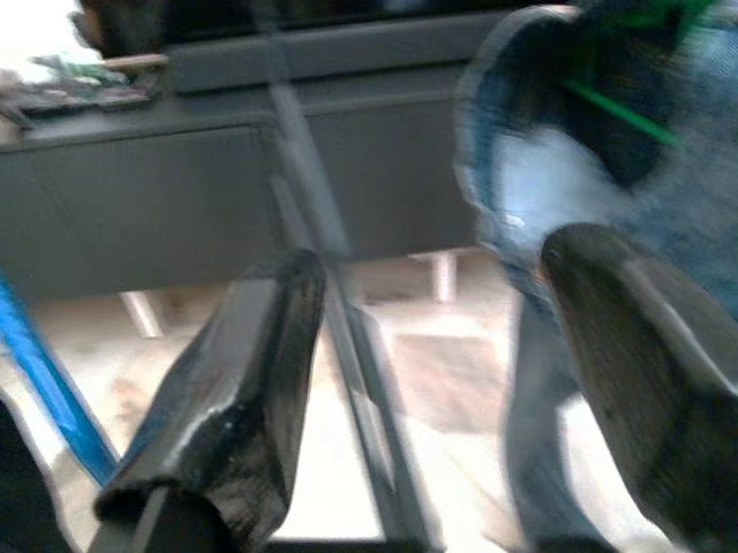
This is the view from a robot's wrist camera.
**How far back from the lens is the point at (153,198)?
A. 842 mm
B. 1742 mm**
A

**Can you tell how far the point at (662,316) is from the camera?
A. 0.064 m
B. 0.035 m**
A

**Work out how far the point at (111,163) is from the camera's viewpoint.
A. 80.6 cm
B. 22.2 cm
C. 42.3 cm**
A

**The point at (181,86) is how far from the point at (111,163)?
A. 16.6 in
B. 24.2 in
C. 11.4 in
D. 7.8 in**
D

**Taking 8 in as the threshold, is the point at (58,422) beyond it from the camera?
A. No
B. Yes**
A

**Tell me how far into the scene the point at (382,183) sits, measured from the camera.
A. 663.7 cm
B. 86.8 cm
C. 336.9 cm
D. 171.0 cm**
B

